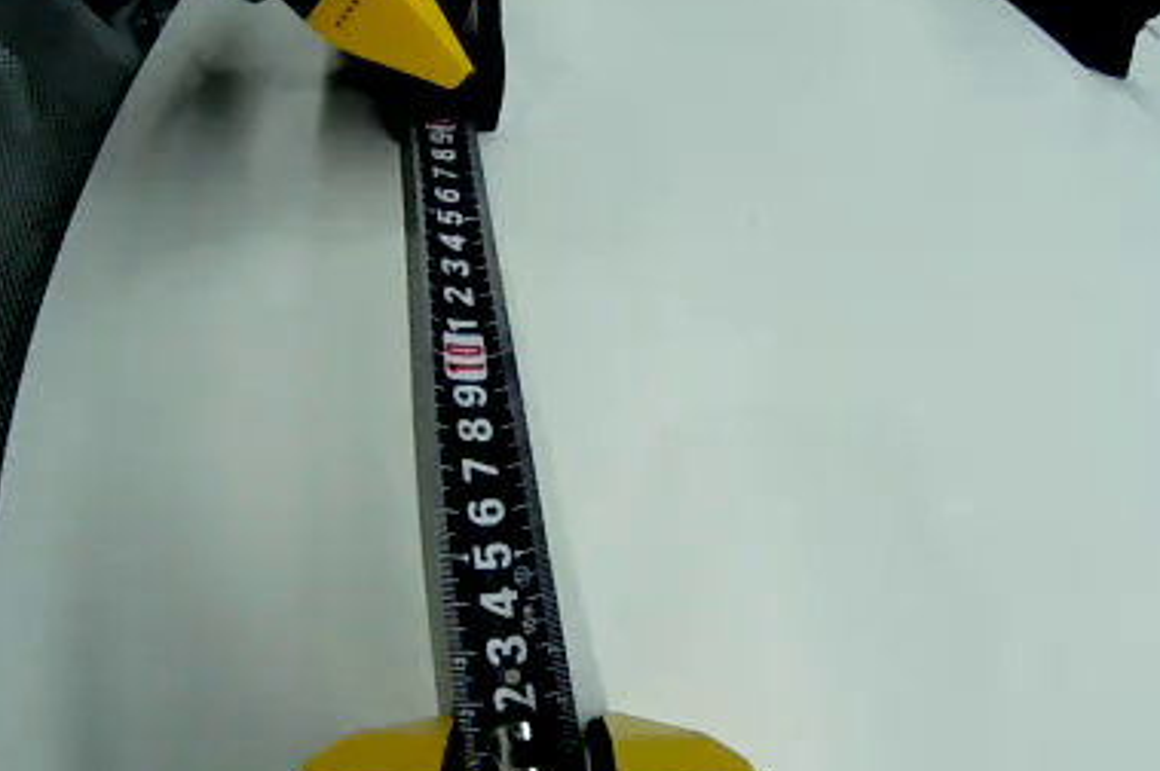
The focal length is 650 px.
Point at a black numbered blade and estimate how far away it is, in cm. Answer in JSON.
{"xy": [494, 598], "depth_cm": 12.3}
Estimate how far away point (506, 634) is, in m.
0.119
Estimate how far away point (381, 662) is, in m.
0.135
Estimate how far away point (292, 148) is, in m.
0.216
